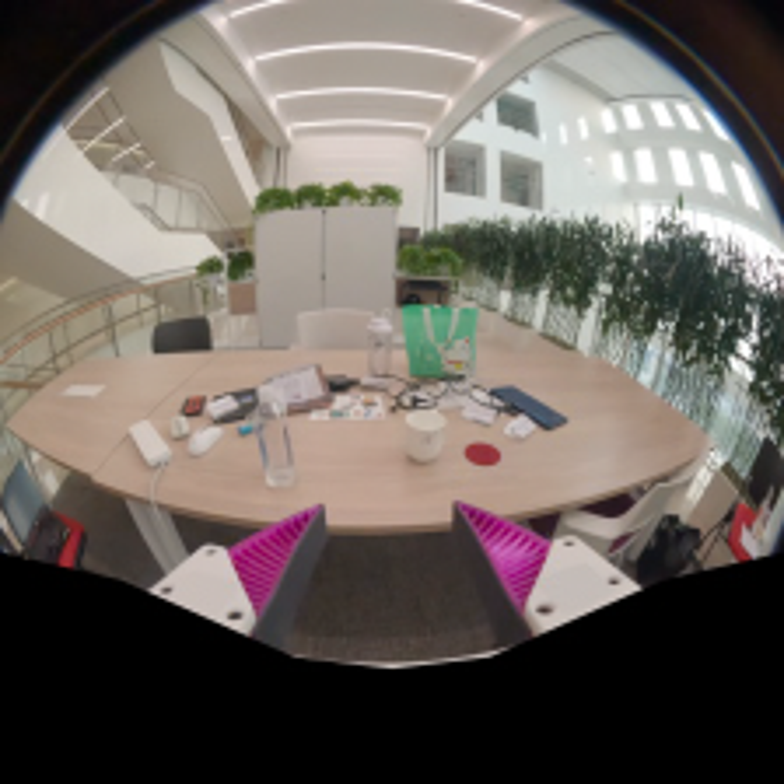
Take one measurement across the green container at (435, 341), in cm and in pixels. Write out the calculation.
Real size ~ 23.6 cm
Edge pixels: (407, 341), (474, 341)
Size in pixels = 474 - 407 = 67 px
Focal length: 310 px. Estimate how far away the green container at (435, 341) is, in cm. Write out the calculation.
Distance from the camera = focal length * real size / size in pixels = 310 * 23.6 / 67 = 109.2 cm
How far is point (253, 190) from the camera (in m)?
5.543
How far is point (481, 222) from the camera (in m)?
4.081
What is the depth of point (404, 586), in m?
1.300
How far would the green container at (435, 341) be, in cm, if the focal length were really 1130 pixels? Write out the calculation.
Distance from the camera = focal length * real size / size in pixels = 1130 * 23.6 / 67 = 398.0 cm
